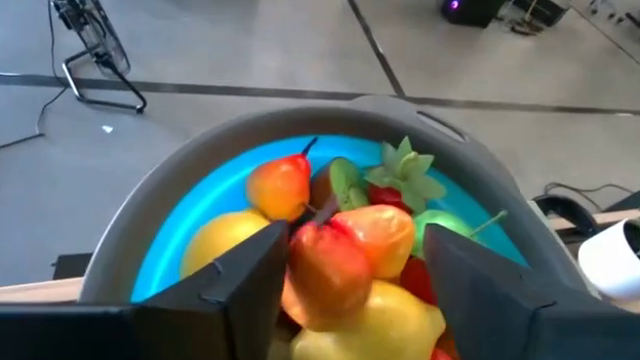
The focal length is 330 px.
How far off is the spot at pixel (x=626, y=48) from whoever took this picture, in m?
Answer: Measured from the camera, the spot at pixel (x=626, y=48) is 4.170m away.
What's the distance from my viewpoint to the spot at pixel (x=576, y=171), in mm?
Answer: Seen from the camera, the spot at pixel (x=576, y=171) lies at a depth of 2262mm.
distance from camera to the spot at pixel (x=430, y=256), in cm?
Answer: The spot at pixel (x=430, y=256) has a depth from the camera of 9.9cm.
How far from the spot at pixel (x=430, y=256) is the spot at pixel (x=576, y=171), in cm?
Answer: The vector from the spot at pixel (x=576, y=171) to the spot at pixel (x=430, y=256) has a length of 278.9cm.
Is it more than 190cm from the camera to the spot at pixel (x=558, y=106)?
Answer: yep
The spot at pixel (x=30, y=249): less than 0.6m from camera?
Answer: nope
